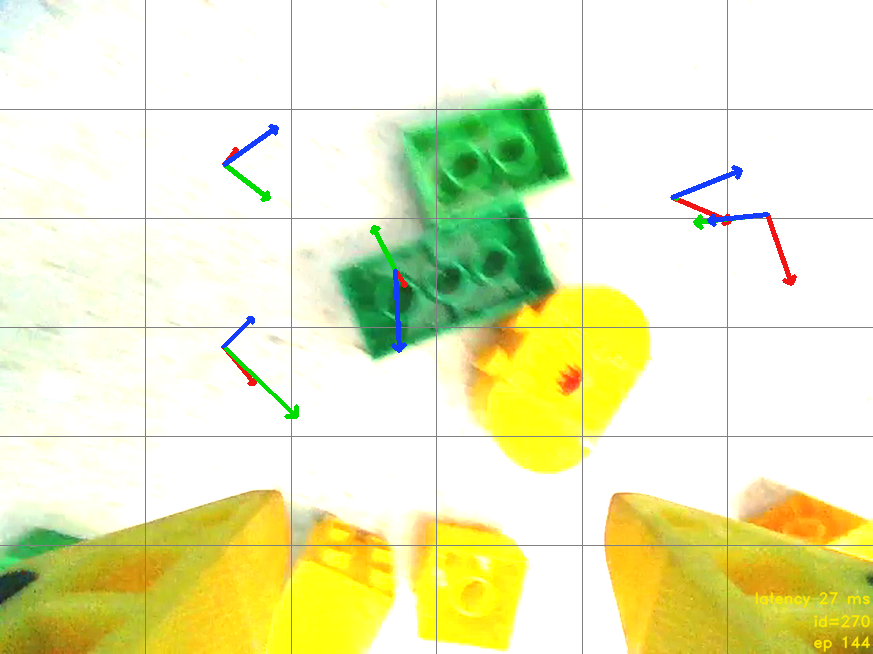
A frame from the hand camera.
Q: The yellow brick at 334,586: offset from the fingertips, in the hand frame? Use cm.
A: left by 3.2; down by 6.7; forward by 3.6
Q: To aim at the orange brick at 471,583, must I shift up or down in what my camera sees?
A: down
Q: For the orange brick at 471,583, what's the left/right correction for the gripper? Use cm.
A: right by 0.9
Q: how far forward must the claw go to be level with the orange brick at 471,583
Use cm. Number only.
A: 4.8
